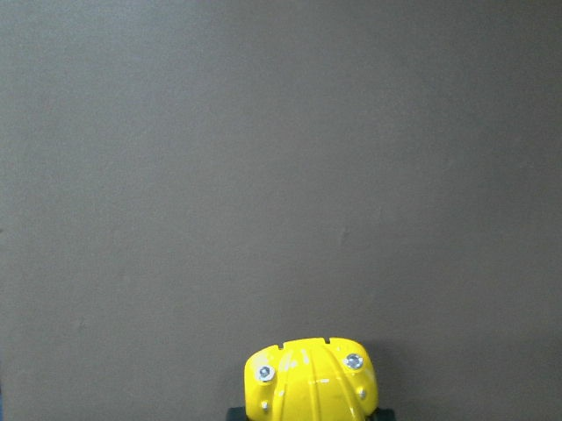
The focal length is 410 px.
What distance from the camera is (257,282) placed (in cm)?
18.7

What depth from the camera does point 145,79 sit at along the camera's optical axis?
7.68 inches

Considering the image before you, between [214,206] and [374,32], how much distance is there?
0.377ft

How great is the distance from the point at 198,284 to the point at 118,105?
0.304 ft

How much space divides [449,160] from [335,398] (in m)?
0.122

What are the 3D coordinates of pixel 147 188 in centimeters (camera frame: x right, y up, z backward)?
(-6.2, 1.2, -19.0)

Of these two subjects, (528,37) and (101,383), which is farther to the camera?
(528,37)

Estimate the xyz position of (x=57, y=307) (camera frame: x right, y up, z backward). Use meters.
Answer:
(-0.101, -0.043, -0.184)

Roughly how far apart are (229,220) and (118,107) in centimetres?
7.6

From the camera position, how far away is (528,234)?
19.1cm

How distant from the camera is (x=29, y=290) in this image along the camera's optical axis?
184 mm

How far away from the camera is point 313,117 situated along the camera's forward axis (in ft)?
0.639

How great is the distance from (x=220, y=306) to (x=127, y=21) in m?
0.144

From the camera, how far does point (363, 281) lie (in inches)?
7.39

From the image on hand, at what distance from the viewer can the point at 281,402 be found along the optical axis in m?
0.135

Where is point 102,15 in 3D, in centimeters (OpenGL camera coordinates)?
(-8.7, 9.6, -19.8)

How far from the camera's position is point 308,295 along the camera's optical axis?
0.187m

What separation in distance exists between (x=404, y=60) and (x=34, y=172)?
0.601 feet

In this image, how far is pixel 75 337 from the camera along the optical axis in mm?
183
